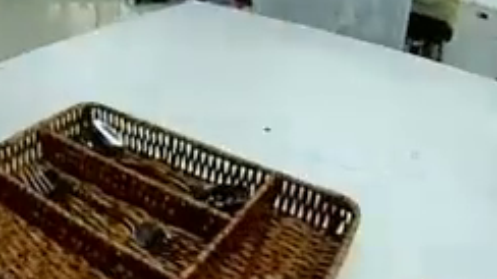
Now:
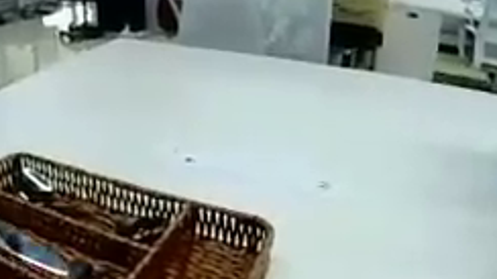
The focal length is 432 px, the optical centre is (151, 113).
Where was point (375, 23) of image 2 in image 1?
[446, 18]
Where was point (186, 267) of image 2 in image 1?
[263, 243]
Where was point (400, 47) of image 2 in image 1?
[467, 47]
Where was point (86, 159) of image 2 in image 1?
[160, 118]
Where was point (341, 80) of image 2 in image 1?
[421, 70]
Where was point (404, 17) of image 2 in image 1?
[474, 16]
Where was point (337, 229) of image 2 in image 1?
[415, 220]
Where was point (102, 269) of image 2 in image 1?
[173, 236]
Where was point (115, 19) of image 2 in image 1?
out of view
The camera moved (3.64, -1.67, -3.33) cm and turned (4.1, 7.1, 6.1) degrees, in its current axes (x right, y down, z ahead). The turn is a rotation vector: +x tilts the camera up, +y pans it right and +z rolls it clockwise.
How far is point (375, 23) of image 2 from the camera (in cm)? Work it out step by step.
Match in image 1: (446, 18)
Lens distortion: too large to triangulate
Depth by eye ≈ 208.3 cm
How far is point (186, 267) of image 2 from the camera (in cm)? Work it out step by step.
Match in image 1: (263, 243)
Lens distortion: too large to triangulate
Depth by eye ≈ 41.9 cm
